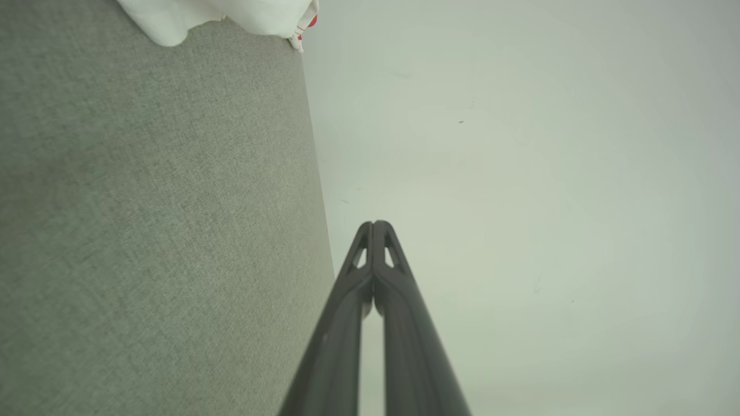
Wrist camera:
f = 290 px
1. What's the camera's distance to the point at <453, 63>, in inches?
The point at <453, 63> lies at roughly 21.1in from the camera.
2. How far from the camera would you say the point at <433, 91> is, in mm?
In camera coordinates, the point at <433, 91> has a depth of 556mm.
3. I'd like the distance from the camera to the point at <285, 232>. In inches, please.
Looking through the camera, the point at <285, 232> is about 13.4in away.
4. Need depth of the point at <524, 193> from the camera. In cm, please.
The range from the camera to the point at <524, 193> is 60.5cm.
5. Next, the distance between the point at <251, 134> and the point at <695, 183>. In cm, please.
The point at <251, 134> and the point at <695, 183> sit about 80.1cm from each other.
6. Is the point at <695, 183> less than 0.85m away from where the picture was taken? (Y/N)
Y
